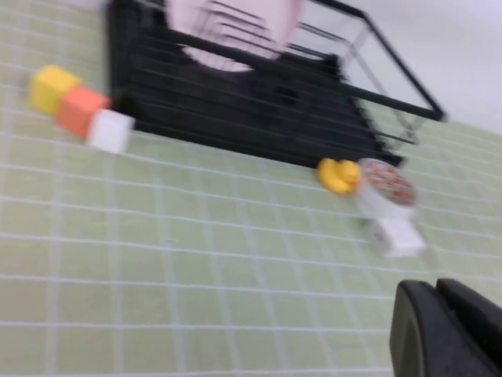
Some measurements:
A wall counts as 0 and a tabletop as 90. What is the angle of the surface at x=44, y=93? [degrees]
4 degrees.
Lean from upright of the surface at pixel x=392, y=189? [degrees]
59 degrees.
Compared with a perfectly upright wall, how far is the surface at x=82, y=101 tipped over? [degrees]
85 degrees.
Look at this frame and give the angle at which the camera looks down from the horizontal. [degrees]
37 degrees.
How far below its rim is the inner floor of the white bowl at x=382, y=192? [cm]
2.3cm.
